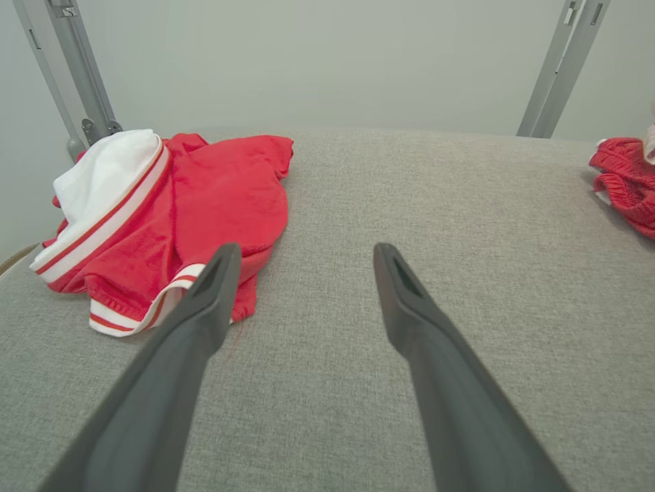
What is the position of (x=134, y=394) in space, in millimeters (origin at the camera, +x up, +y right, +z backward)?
(-27, -35, -58)

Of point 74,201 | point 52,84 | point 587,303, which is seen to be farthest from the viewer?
point 52,84

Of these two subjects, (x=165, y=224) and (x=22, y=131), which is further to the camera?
(x=22, y=131)

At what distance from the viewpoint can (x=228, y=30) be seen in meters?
0.655

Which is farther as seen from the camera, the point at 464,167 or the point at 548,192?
the point at 464,167

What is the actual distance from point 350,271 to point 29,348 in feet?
0.718

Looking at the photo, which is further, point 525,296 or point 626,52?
point 626,52

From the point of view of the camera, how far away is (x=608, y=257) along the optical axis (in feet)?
0.853

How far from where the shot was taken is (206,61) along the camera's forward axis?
27.42 inches

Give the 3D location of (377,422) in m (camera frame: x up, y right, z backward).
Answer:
(-0.091, 0.026, -0.177)

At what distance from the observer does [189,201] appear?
0.853 feet

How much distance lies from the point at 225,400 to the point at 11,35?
0.762 metres

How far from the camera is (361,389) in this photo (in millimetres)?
187

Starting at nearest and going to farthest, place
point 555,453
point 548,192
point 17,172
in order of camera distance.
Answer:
point 555,453, point 548,192, point 17,172

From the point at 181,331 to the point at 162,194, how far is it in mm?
233

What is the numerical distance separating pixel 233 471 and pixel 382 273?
134mm

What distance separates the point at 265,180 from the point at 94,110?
0.781 metres

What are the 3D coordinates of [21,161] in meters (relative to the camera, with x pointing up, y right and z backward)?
(0.159, -0.577, -0.558)

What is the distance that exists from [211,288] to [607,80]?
0.906m

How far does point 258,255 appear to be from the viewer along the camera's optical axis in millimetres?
215

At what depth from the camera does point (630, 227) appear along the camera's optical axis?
0.286 meters

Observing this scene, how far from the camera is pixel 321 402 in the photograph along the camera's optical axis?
0.181 m

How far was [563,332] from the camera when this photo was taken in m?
0.214
